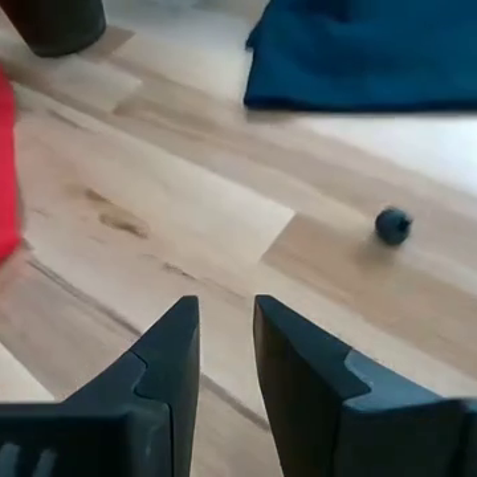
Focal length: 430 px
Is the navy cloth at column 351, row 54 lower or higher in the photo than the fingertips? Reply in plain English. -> The navy cloth at column 351, row 54 is higher in the photo.
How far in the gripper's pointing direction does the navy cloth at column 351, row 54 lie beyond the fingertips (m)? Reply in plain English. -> Ignoring sideways offset, the navy cloth at column 351, row 54 is ahead of the fingertips along the gripper's axis by 0.186 m.
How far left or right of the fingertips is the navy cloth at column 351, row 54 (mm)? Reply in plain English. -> The left/right gap between the gripper fingers and the navy cloth at column 351, row 54 measures 86 mm to the right.
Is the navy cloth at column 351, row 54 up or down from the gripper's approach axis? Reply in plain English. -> In the gripper frame, the vertical direction toward the navy cloth at column 351, row 54 is up.
